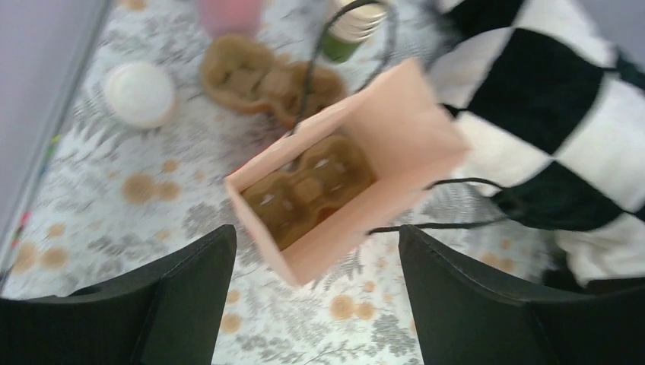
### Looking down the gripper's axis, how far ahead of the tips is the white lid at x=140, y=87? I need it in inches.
12.8 inches

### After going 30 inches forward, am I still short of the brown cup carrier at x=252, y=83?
no

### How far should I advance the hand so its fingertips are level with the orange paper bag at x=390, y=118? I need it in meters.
0.234 meters

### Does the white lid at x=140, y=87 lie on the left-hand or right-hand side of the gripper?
left

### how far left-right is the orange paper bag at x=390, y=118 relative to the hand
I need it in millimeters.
right by 82 millimeters

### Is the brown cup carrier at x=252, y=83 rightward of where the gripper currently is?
no

